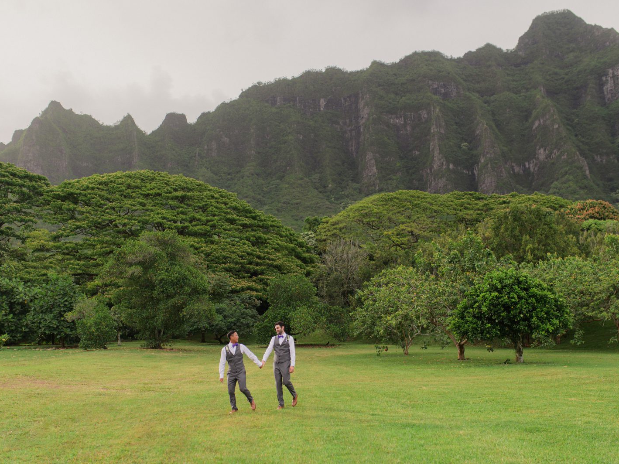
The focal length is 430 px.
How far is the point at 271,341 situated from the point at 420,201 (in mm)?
51657

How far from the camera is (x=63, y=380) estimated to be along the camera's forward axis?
511 inches

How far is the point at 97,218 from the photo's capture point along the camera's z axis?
3626 centimetres

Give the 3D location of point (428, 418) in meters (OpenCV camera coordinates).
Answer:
(2.19, 3.45, 7.97)

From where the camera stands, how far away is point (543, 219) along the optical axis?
3316cm

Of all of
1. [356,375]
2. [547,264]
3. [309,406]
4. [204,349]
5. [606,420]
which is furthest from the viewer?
[204,349]

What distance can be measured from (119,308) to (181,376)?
12.8 m

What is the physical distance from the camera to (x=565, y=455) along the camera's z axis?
5766 millimetres

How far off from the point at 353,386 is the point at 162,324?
54.1 feet

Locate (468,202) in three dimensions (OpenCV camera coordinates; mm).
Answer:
(21734, -4073, 59293)

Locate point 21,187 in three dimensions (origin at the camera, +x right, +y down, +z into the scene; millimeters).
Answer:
(-25614, -3968, 37386)

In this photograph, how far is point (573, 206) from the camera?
57458 mm

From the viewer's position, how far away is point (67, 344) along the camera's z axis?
93.4ft

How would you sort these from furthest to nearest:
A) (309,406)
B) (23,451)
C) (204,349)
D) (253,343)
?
1. (253,343)
2. (204,349)
3. (309,406)
4. (23,451)

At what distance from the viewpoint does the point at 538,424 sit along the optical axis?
731 cm

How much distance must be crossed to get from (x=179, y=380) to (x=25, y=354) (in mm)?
11685

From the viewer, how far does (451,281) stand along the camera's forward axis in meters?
21.3

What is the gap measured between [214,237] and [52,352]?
18.3 m

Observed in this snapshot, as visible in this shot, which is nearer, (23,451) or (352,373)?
(23,451)

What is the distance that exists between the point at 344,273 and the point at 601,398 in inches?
1268

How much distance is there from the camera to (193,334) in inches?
1538

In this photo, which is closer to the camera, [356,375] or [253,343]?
[356,375]

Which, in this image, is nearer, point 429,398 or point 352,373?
point 429,398
